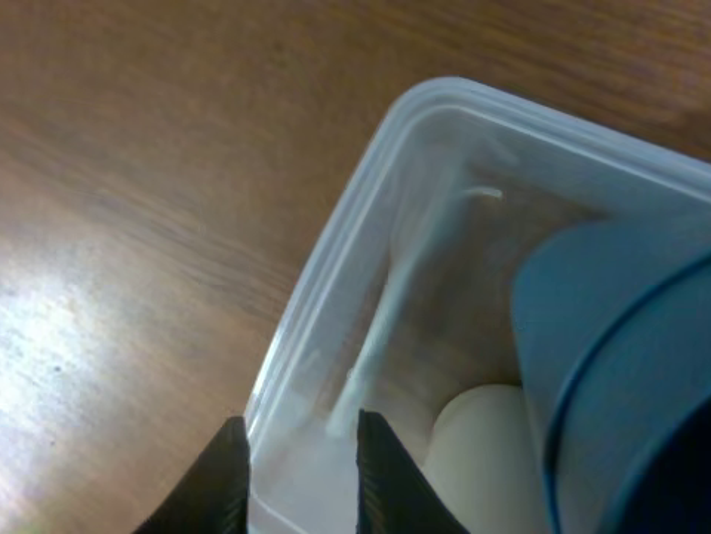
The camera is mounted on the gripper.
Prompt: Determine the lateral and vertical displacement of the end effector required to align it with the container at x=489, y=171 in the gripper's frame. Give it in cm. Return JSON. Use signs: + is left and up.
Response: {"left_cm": -9.8, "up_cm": 1.5}

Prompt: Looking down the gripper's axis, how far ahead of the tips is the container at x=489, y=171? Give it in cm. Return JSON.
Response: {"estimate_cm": 16.4}

